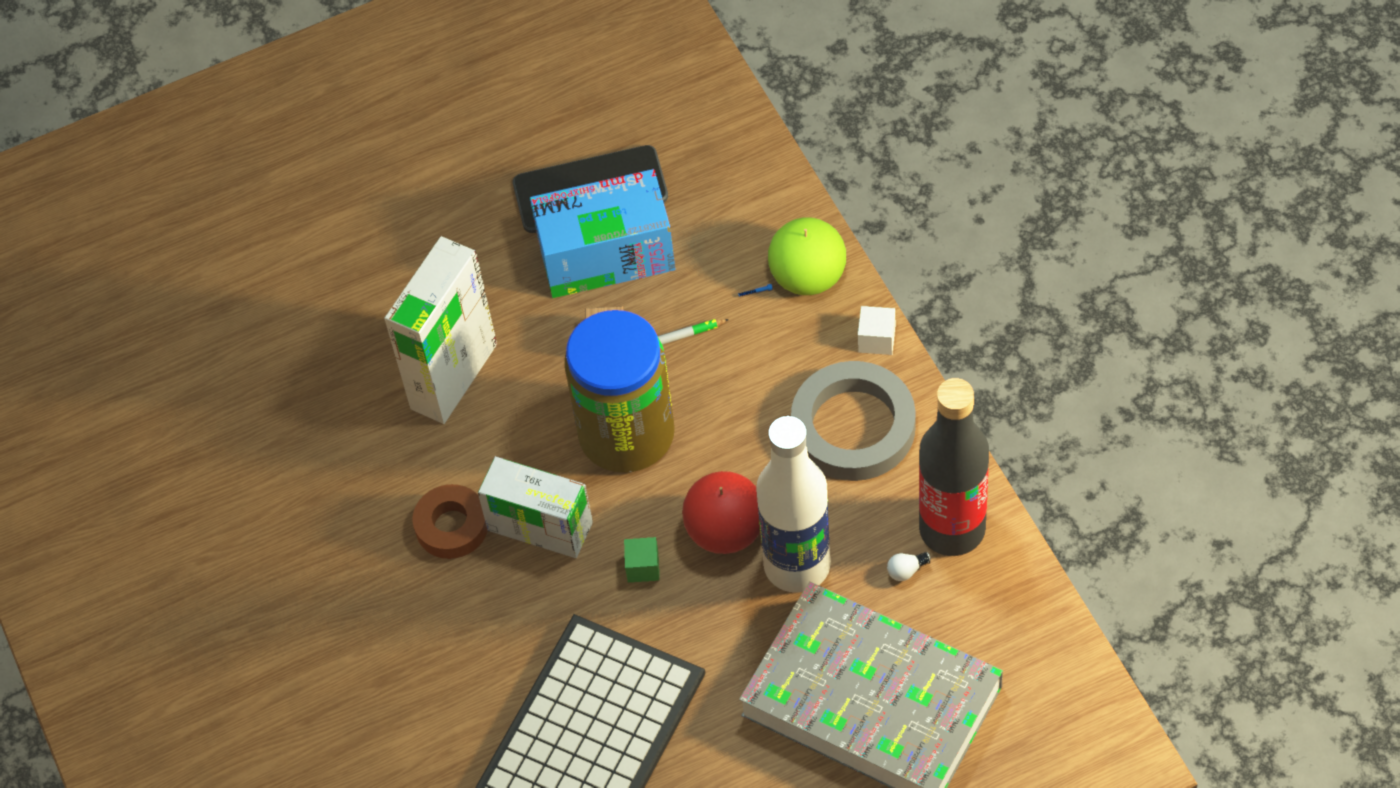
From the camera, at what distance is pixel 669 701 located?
2524 mm

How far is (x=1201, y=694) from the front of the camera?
3.37 m

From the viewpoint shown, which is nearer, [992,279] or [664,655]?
[664,655]

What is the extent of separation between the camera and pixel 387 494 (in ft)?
8.76

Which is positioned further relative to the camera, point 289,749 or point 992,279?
point 992,279

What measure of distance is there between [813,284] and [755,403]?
124mm

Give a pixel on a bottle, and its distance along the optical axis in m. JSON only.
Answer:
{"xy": [953, 474], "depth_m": 2.477}

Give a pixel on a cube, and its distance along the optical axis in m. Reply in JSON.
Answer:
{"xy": [876, 330], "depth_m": 2.690}

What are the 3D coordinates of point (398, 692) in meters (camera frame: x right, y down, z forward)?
(-0.266, 0.263, 2.564)

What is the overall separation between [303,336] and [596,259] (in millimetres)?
290

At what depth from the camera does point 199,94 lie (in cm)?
292.2

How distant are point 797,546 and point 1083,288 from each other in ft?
4.09

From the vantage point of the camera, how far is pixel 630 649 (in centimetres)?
255.2

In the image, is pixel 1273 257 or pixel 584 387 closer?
pixel 584 387

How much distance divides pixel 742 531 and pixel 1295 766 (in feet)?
3.38

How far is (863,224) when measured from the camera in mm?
3738

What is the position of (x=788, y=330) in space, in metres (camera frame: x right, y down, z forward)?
(0.083, -0.060, 2.733)

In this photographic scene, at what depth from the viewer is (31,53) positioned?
3.97 meters

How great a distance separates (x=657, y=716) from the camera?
8.259 ft
